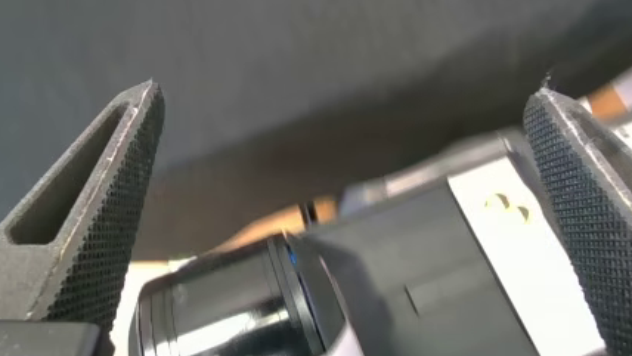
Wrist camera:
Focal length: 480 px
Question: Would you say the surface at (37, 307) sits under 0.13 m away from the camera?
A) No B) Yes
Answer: B)

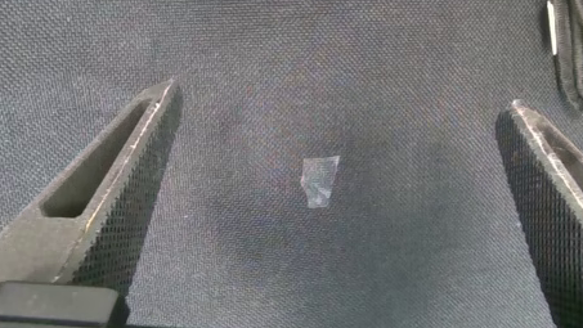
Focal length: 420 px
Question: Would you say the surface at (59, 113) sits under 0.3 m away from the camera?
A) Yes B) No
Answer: A)

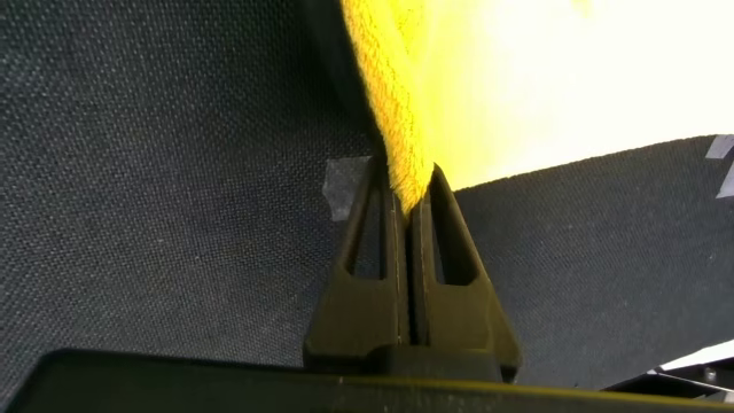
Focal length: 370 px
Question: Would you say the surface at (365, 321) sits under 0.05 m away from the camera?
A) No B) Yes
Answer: A)

